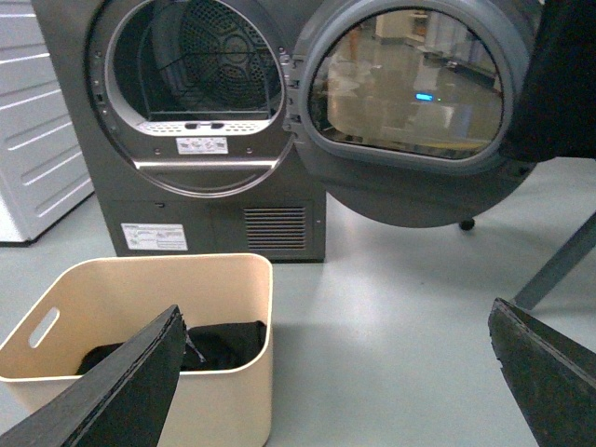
the depth at the point at (344, 18) (centimetres)?
65.0 centimeters
Which is farther away in this picture, the point at (115, 26) or the point at (134, 427)?
the point at (115, 26)
distance camera the point at (18, 432)
Use centimetres.
6.1 centimeters
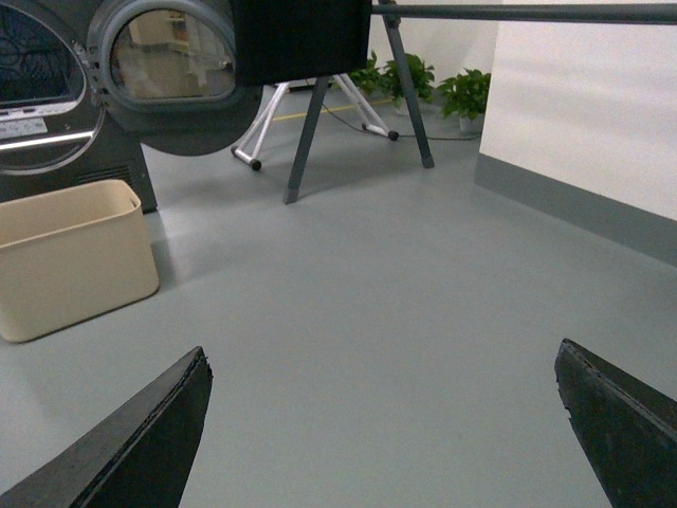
the depth at the point at (66, 459) (centimetres)?
6.6 centimeters
distance camera the point at (572, 388)
Use centimetres.
9.2 centimeters
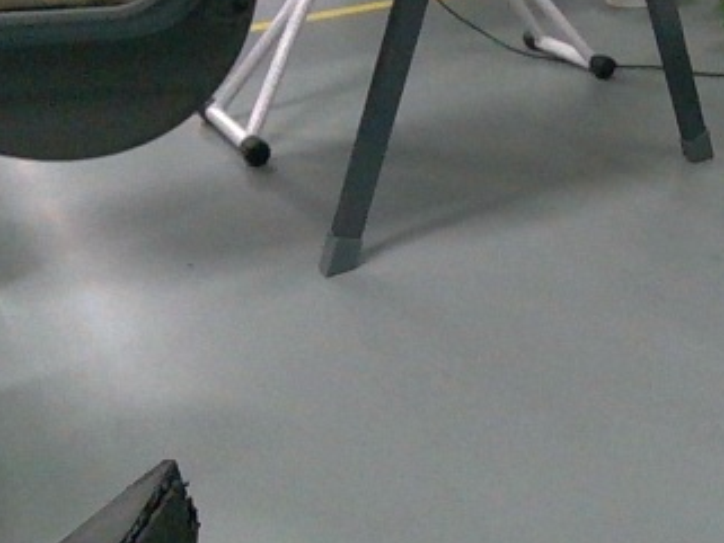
the depth at the point at (303, 273) (centimetres)?
120.1 centimeters
distance camera the point at (343, 257)
Use centimetres.
121.1 centimeters
